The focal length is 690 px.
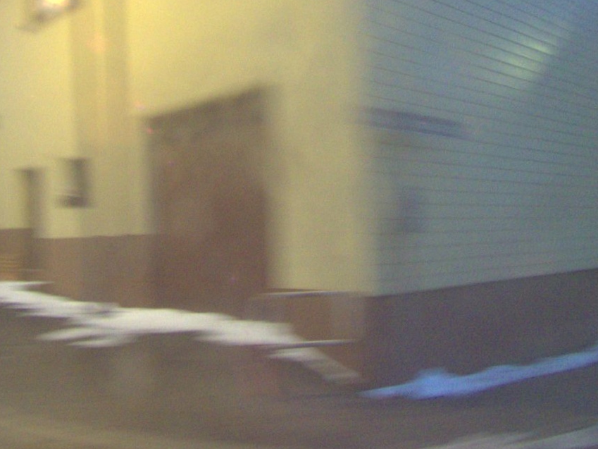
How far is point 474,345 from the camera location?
788cm

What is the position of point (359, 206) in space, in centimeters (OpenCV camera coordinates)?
(53, -15, 643)

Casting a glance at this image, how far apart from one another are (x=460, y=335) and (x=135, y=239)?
409cm

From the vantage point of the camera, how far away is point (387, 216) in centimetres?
670

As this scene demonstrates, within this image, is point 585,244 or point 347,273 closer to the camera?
point 347,273

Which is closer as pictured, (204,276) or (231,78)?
(231,78)

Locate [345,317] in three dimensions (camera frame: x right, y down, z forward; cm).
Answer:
(40, 80, 636)

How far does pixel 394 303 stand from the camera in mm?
6799

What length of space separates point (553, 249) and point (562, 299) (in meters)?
0.74

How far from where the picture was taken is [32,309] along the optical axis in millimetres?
8951

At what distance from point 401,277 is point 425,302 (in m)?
0.65

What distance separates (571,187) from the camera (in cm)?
994

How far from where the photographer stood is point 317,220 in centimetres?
675

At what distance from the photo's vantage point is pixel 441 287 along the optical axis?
746cm

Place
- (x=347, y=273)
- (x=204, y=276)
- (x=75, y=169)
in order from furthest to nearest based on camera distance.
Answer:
1. (x=75, y=169)
2. (x=204, y=276)
3. (x=347, y=273)

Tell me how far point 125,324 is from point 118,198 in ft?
6.07

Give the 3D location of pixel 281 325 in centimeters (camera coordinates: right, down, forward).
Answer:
(-19, 98, 706)

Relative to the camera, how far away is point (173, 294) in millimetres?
8637

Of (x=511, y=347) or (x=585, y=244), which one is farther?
(x=585, y=244)

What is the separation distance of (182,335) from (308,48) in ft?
10.3

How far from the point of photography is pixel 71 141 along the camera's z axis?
9.91m

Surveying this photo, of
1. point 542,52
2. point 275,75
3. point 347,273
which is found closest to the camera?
point 347,273

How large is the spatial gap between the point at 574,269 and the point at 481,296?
2576 mm
